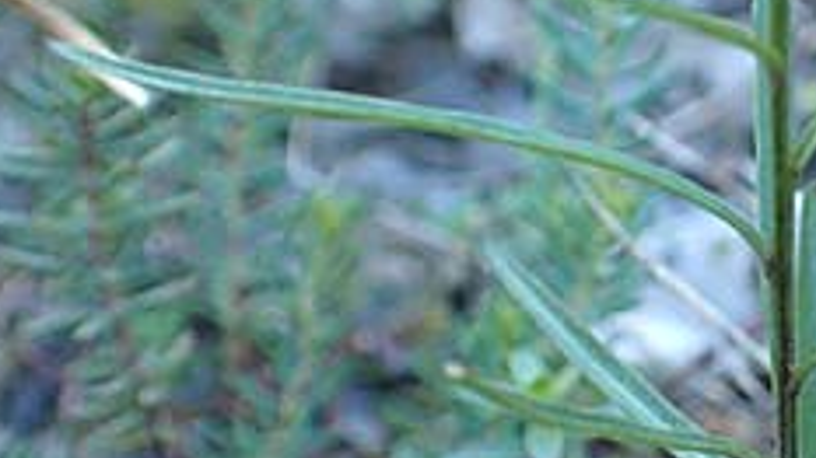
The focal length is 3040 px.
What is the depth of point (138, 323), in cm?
20.2
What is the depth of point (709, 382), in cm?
22.5
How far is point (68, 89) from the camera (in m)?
0.19
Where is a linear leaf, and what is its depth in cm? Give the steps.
Location: (411, 124)
Endpoints: (54, 47), (754, 229)
Size in the image = √((754 − 54)² + (229 − 47)²) = 723 px
Physical size ≈ 3.7 cm
Distance from the camera = focal length × physical size / size in the image = 3040 × 3.7 / 723 = 15.6 cm
